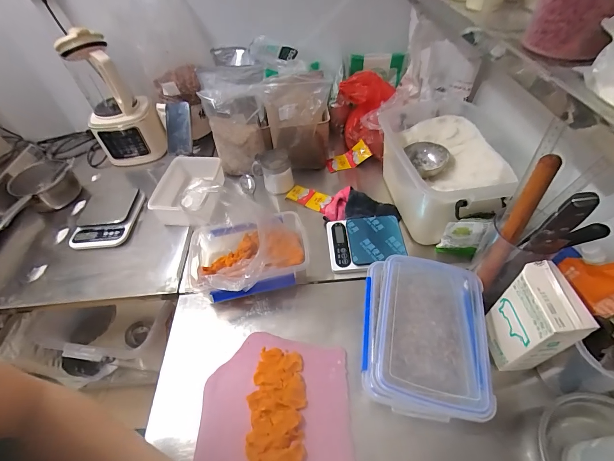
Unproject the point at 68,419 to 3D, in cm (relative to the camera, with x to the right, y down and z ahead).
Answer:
(-27.1, 21.4, 33.9)

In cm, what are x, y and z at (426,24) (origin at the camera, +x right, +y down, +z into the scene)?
(30.8, -53.0, 76.7)

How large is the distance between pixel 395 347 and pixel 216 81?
0.846m

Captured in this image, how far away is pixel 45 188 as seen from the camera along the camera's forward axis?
86.4 centimetres

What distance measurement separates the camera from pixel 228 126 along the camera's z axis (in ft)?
2.844

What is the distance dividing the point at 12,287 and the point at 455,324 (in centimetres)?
98.4

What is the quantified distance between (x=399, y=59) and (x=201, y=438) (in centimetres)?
109.2

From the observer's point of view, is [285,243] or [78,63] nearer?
[285,243]

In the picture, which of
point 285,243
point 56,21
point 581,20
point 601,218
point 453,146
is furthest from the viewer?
point 56,21

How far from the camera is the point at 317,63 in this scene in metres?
0.911

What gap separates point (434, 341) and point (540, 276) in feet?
0.631

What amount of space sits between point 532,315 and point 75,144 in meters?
1.485

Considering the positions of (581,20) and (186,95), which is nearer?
(581,20)

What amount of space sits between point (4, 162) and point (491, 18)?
1518mm

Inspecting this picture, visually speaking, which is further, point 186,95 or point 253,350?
point 186,95

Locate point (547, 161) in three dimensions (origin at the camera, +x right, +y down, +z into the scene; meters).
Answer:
(0.356, -0.101, 0.443)

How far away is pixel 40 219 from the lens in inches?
33.96

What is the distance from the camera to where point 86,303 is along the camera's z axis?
69.1cm

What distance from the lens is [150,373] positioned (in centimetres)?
120.5

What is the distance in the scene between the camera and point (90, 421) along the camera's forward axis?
0.346 meters

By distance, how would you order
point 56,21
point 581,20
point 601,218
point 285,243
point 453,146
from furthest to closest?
point 56,21, point 453,146, point 285,243, point 601,218, point 581,20

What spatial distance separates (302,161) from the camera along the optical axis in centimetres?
91.3

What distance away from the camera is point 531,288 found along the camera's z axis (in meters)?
0.436
